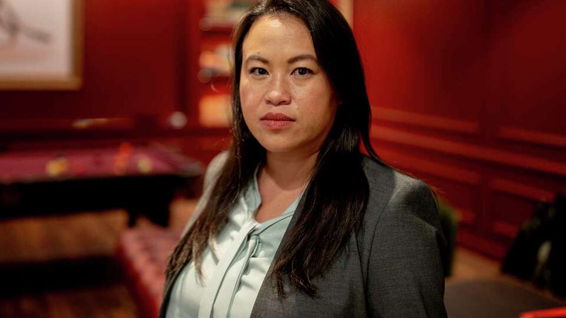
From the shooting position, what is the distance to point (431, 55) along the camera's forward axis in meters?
3.79

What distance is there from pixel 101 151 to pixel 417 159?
2.59 meters

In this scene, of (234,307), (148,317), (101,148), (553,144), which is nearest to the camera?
(234,307)

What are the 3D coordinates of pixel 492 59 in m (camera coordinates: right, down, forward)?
(1.53, -0.72, 4.50)

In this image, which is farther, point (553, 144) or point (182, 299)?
point (553, 144)

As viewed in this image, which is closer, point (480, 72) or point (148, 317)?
point (148, 317)

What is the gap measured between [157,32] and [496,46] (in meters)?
3.28

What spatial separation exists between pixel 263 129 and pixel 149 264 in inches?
65.6

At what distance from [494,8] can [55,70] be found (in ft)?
12.7

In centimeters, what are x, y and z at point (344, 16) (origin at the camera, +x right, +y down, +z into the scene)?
(14, -32, 138)

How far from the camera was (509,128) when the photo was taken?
4445 mm

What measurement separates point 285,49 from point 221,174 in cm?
46

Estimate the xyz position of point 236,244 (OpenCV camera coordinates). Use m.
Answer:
(-0.10, 0.19, 1.37)

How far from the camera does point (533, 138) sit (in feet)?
13.8

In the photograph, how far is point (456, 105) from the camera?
4.78 meters

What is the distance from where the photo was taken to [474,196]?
4723mm

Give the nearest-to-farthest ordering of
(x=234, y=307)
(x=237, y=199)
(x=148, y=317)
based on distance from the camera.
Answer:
(x=234, y=307) < (x=237, y=199) < (x=148, y=317)

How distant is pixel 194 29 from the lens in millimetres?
6141

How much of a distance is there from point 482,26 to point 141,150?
271 cm

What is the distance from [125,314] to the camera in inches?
135

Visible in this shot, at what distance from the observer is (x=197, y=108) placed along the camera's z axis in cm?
624

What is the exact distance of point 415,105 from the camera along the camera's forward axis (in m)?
4.89
